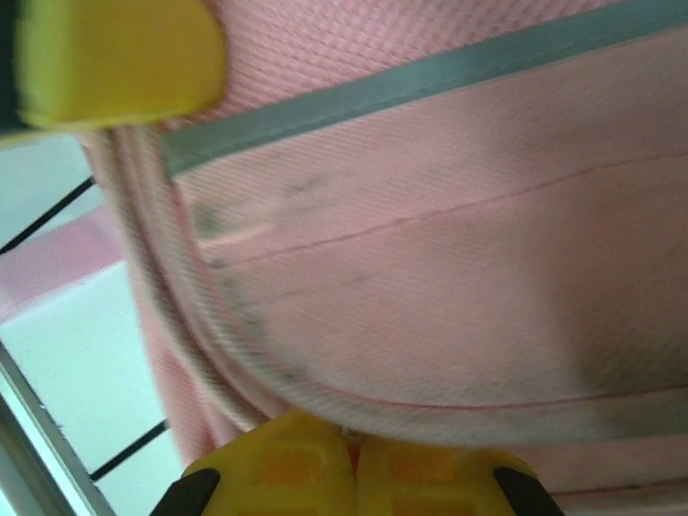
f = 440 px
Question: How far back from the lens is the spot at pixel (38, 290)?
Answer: It's roughly 18.1 cm from the lens.

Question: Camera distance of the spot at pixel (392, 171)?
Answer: Approximately 8.4 cm.

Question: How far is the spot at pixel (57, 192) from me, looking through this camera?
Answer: 18.2 cm.

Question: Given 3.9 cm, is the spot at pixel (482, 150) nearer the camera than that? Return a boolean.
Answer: false

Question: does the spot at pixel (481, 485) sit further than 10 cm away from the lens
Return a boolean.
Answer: false

